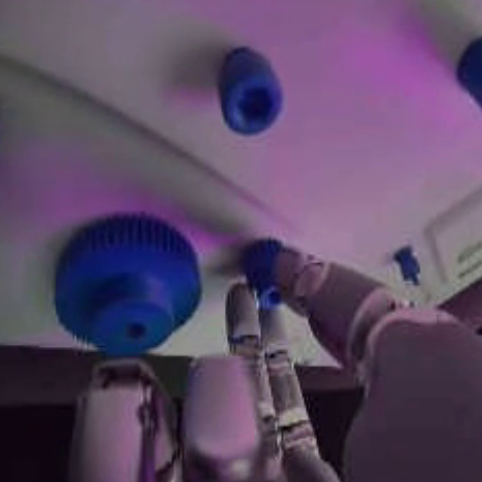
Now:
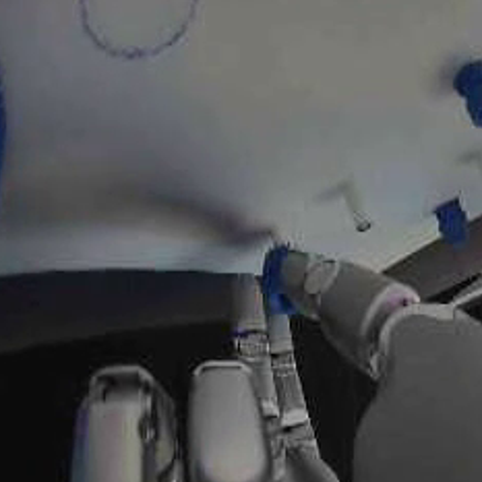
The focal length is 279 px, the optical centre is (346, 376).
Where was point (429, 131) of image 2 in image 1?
[381, 281]
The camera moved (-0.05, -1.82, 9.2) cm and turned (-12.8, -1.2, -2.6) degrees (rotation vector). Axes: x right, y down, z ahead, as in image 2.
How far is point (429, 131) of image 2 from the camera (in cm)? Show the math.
In image 1: (381, 281)
Lens distortion: too large to triangulate
Estimated depth ~ 10.1 cm
